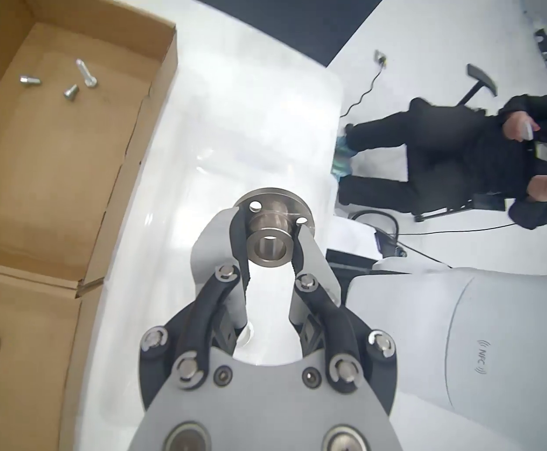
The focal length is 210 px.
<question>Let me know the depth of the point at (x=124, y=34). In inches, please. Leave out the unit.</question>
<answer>9.9</answer>
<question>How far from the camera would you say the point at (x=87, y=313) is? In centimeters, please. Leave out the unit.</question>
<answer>20.2</answer>
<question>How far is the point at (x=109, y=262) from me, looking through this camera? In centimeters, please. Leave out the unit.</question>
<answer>24.5</answer>
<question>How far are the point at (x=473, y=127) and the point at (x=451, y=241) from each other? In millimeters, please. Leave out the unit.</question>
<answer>1116</answer>
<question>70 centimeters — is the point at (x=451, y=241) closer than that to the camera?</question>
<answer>nope</answer>
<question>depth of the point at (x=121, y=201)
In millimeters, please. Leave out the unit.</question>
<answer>235</answer>
